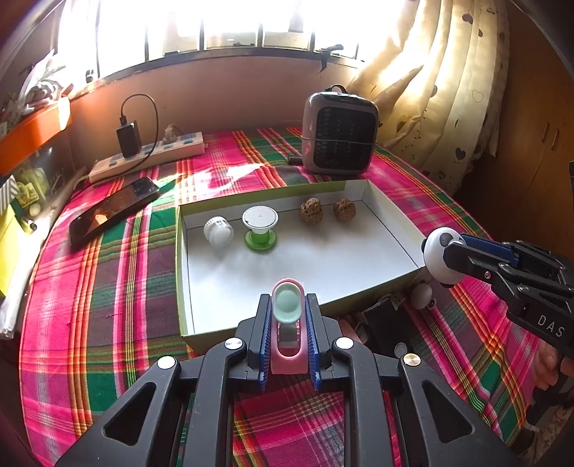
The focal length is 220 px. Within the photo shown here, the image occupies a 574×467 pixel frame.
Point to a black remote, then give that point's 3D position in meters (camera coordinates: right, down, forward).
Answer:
[386,327], at (0.073, 0.061, 0.142)

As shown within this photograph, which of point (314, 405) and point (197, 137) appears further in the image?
point (197, 137)

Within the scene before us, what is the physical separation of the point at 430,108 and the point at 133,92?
0.871 m

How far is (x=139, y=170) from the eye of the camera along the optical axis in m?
0.339

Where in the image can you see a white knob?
(219,232)

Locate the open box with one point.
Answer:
[185,273]

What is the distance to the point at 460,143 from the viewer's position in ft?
1.935

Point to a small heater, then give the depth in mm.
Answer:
[339, 135], 289 mm

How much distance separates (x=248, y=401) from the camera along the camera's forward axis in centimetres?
12.6

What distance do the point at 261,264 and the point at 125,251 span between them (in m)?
0.163

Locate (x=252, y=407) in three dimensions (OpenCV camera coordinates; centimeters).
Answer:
(-2.4, 11.5, 12.3)

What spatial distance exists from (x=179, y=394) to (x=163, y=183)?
326 millimetres

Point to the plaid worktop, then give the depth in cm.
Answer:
(108,287), 17.2 cm

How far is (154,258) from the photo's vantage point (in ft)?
0.670

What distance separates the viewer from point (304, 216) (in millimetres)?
239

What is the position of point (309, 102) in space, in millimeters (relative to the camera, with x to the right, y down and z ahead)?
(32, -200, 267)

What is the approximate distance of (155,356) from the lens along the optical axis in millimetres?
138

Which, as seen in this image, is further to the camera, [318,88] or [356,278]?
[318,88]

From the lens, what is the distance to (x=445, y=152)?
0.649 meters

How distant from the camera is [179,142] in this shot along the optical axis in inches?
14.43

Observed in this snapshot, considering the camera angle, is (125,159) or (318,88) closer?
(125,159)

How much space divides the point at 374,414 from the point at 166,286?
196mm

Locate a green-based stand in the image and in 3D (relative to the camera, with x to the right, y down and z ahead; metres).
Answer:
(260, 230), at (-0.024, -0.012, 0.199)
